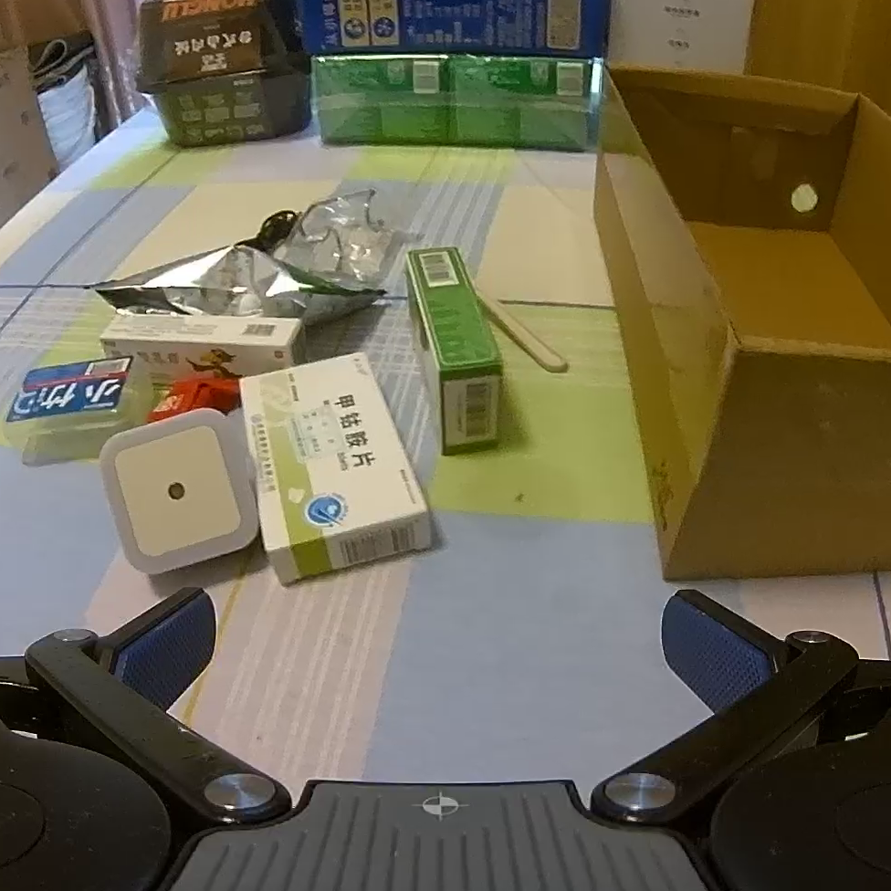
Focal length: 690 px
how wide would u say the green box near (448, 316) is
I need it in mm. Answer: 35
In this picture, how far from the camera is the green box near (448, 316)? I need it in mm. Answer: 338
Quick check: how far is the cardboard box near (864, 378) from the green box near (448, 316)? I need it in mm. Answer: 201
